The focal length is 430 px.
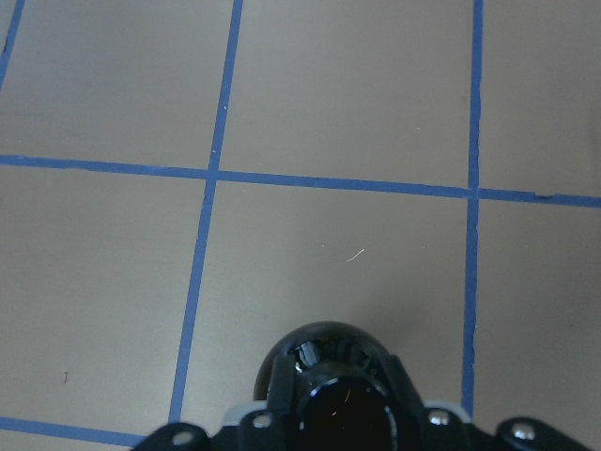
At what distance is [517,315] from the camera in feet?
1.210

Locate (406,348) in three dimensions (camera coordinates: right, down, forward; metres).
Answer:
(0.086, 0.105, 0.369)

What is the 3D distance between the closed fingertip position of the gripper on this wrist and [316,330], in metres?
0.037

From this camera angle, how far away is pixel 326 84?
0.426 m

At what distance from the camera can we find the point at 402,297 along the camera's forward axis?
378 mm

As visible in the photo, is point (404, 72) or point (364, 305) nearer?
point (364, 305)

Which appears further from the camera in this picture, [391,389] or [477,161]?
[477,161]

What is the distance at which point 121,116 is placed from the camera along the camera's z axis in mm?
434

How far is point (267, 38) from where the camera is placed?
17.38 inches

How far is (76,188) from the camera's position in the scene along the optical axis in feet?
1.383

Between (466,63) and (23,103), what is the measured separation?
1.472 ft

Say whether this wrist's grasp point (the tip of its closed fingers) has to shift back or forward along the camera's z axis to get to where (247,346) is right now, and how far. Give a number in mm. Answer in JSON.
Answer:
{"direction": "forward", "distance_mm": 218}

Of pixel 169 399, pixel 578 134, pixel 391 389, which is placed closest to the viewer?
pixel 391 389

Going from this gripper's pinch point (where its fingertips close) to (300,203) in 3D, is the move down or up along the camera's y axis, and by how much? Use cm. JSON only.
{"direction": "up", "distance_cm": 7.8}

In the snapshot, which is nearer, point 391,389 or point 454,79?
point 391,389

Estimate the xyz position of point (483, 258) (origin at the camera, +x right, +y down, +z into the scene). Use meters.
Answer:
(0.157, 0.030, 0.380)

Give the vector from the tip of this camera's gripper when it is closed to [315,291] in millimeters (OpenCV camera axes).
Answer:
(-2, 1, 224)

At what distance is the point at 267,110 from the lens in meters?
0.425

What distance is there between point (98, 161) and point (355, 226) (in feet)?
0.849

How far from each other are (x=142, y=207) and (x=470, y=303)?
0.312m

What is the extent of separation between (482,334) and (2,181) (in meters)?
0.474

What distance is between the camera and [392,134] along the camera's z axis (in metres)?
0.410

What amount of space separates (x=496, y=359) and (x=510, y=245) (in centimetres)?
9.8

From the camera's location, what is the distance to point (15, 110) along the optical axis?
444 millimetres

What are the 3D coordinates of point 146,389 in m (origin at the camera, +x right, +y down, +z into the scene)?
(-0.137, 0.143, 0.377)

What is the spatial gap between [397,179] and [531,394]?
211 millimetres

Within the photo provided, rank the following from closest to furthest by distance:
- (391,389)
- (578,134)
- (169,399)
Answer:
(391,389) → (169,399) → (578,134)
